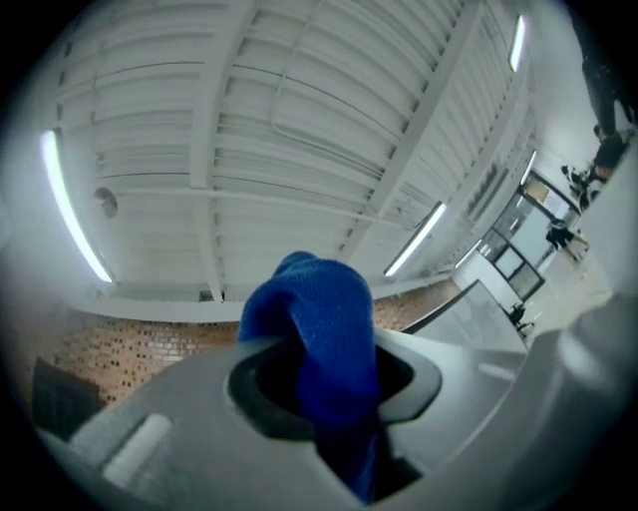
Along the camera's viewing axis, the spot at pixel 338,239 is 1.783m out.
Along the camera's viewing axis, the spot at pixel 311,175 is 1.156m out.
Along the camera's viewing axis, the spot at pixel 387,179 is 1.366m out.
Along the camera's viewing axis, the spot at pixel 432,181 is 1.599m out.
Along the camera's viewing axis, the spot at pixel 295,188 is 1.185m out.
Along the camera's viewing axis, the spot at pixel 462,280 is 3.986m out.
